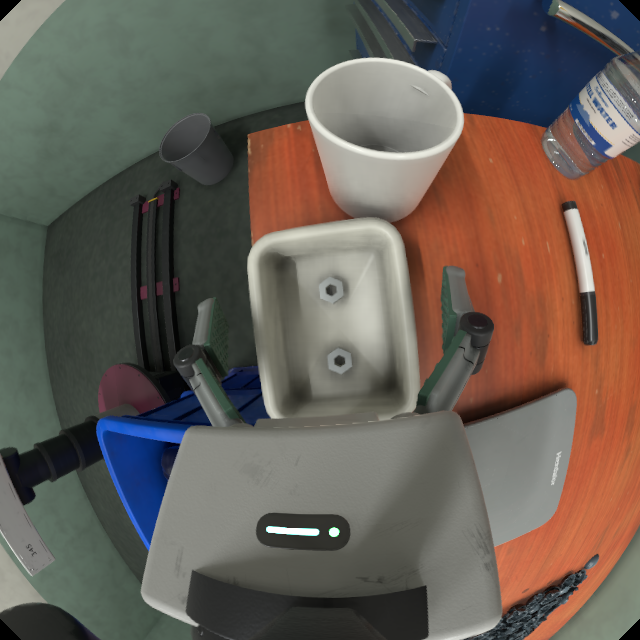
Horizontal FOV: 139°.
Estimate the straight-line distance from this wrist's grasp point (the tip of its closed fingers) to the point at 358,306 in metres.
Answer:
0.038

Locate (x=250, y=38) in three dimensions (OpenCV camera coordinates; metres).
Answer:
(-0.249, -1.010, 0.531)

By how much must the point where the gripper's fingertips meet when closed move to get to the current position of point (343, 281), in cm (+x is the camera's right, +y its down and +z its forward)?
(1.2, -1.4, 3.2)

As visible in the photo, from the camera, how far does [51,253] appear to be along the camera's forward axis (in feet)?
3.970

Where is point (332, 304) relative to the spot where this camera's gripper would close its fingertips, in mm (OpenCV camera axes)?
(4, 3, 33)

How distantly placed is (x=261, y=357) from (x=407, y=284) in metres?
0.099

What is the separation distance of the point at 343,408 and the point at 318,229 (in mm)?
116

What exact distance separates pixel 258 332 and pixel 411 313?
0.307 feet

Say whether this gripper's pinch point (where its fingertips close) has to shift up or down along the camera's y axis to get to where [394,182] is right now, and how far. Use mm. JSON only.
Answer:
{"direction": "up", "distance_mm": 55}

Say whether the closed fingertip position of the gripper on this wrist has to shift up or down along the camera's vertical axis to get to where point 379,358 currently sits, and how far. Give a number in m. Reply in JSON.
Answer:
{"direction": "down", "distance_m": 0.042}

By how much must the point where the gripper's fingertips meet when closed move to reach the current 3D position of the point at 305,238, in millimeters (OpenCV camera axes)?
(-14, -36, 0)

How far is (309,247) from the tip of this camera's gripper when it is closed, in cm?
4.0

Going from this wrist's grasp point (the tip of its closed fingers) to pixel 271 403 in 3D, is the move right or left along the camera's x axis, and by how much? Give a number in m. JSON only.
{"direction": "left", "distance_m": 0.036}

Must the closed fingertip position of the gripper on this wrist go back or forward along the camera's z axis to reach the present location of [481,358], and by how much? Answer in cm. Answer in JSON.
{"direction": "back", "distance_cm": 5.8}

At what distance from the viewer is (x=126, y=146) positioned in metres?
0.912

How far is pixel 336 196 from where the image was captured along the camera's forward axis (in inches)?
6.69

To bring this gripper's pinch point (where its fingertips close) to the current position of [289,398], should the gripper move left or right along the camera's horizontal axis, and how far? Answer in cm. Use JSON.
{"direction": "left", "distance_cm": 2.7}

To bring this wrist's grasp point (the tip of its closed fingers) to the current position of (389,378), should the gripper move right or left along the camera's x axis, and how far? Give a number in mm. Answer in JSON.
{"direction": "right", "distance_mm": 46}

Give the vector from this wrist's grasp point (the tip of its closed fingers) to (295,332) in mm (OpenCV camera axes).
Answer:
(-23, 23, 37)

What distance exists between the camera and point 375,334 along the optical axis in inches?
7.36
